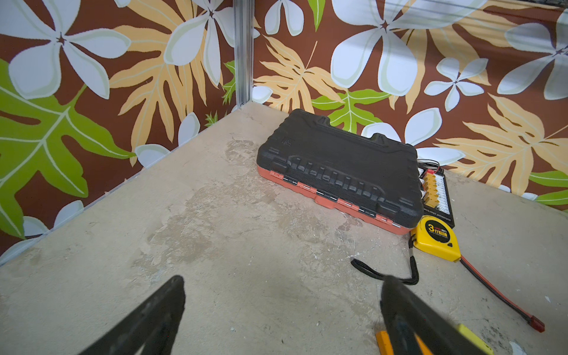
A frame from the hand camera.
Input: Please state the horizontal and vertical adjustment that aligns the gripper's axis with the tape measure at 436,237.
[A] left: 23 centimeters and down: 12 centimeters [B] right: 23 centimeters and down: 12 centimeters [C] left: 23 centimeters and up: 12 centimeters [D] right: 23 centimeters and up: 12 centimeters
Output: [B] right: 23 centimeters and down: 12 centimeters
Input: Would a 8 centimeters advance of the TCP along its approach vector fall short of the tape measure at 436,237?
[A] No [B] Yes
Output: [B] Yes
